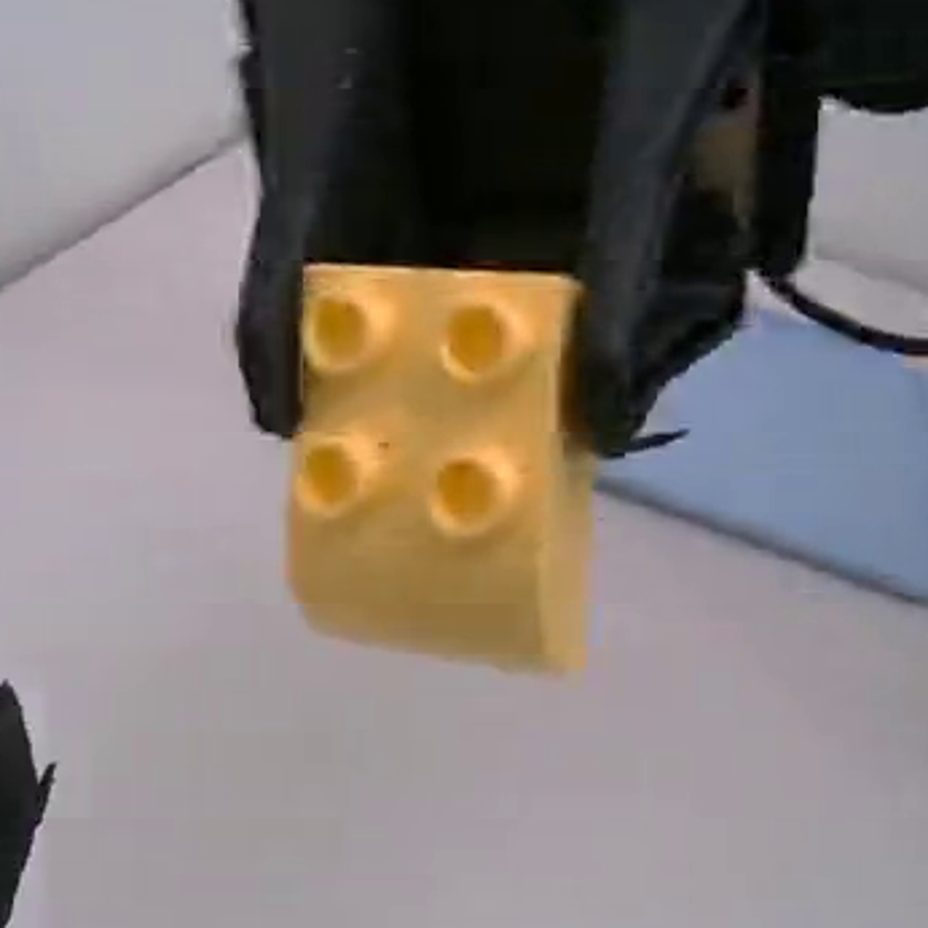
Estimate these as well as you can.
How much more must the gripper move forward for its fingers to be level with the yellow block near (438,462)? Tell me briefly.
Roughly 0.027 metres.
Does the hand's line of travel pass the yellow block near (438,462) at a distance of 0.03 metres or less? Return a boolean.
true
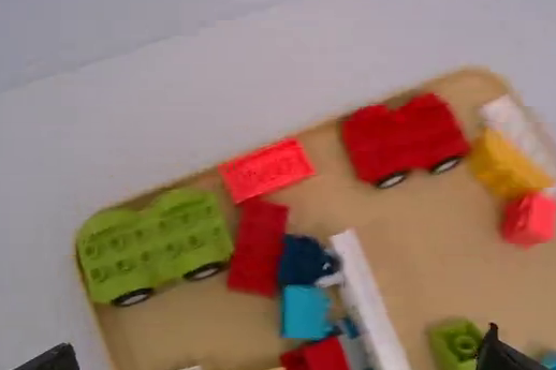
How much more must the gripper move forward for its fingers to be level with the red cube? Tell me briefly.
Roughly 0.200 metres.
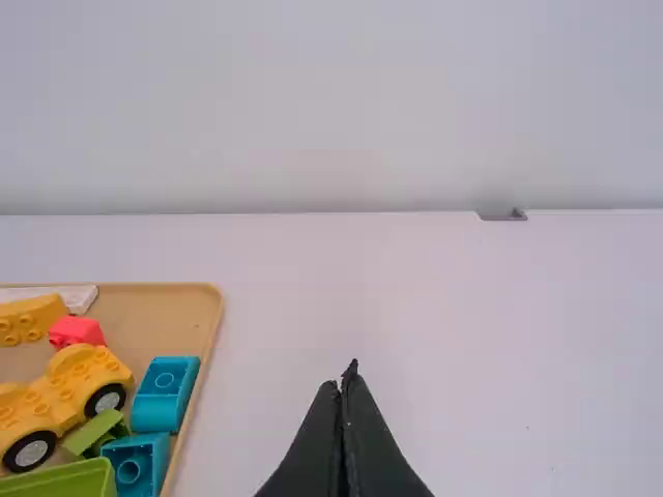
How much more must the gripper move forward for its fingers to be level with the small green block near (98,433)? Tell me briefly.
Roughly 0.106 metres.
